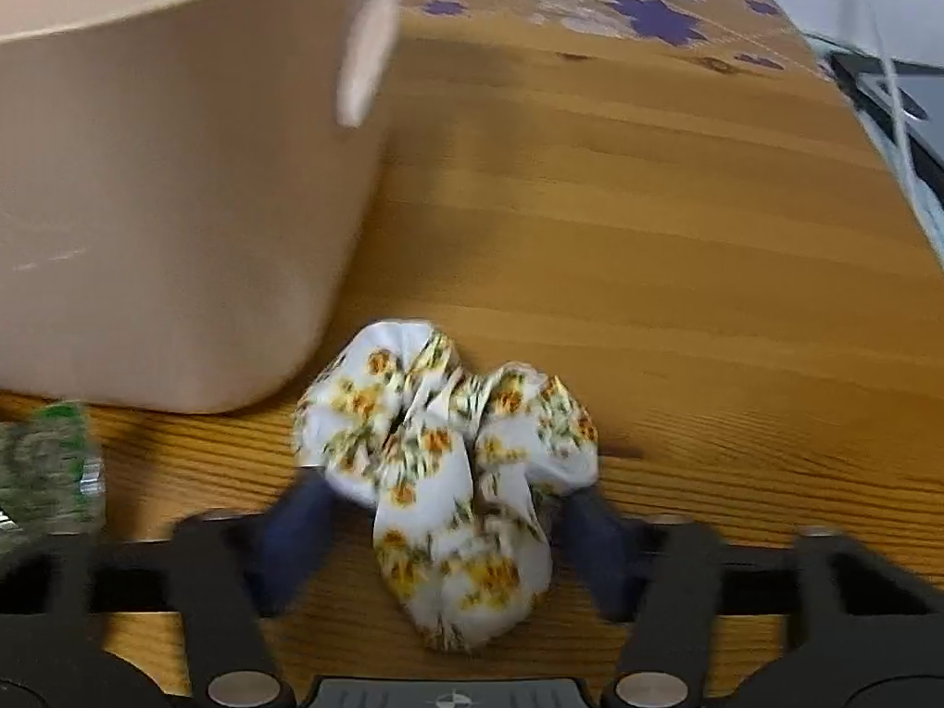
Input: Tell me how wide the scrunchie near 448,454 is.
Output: 4.8 cm.
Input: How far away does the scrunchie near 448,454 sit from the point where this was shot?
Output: 13.2 cm.
